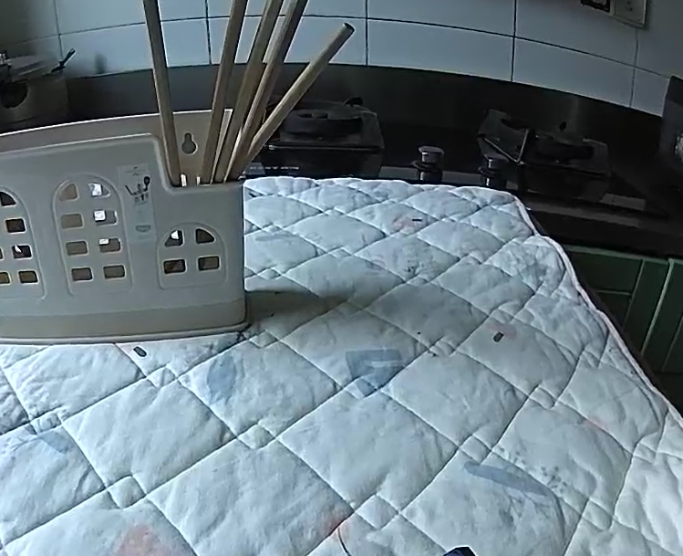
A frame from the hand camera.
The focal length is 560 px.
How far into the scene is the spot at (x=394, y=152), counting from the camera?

96.7 cm

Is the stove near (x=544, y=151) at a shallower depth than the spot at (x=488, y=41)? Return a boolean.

true

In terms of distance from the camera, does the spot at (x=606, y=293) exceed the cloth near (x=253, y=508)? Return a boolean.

true

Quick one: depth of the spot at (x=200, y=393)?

32.1 cm

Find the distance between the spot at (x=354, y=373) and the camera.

35.0 cm

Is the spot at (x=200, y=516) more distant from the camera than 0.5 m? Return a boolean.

false

